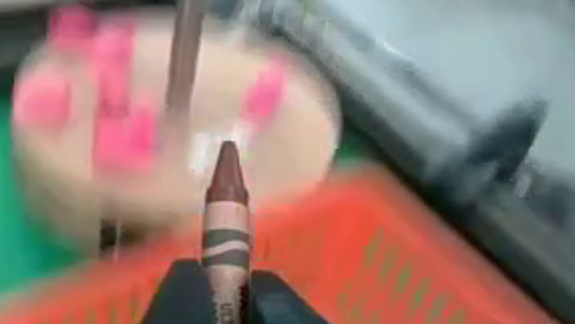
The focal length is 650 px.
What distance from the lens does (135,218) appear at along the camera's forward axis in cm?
22.7

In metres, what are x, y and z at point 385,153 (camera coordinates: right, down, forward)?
(0.044, -0.003, 0.320)

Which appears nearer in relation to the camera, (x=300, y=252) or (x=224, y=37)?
(x=300, y=252)

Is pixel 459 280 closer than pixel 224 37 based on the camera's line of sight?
Yes

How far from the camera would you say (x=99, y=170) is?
0.232 metres

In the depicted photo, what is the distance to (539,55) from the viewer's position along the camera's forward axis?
2.384 metres

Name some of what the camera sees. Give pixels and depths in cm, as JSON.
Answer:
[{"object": "brown crayon", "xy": [224, 238], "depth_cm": 11.0}]

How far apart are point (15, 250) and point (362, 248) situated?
5.08 inches

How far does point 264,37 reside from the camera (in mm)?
364

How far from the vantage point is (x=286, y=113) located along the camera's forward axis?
0.923ft

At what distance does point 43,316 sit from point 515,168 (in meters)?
0.248

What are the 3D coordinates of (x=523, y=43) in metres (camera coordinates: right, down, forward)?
(0.787, -0.402, 2.432)

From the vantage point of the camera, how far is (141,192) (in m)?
0.228

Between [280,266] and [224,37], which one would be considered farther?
[224,37]

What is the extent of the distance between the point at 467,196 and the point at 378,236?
8.7cm

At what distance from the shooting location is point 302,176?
10.03 inches

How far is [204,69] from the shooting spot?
0.291 meters

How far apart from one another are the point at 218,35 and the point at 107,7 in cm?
8.9
